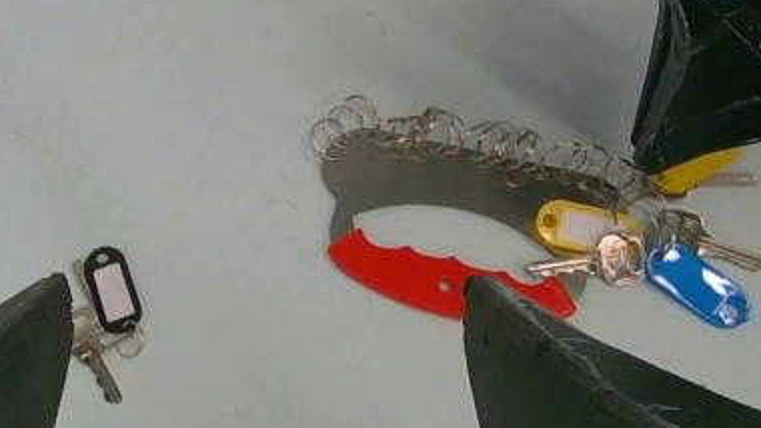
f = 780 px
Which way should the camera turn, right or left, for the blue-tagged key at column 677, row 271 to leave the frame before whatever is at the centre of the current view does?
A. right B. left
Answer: B. left
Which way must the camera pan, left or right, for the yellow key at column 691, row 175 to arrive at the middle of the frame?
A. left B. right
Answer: B. right
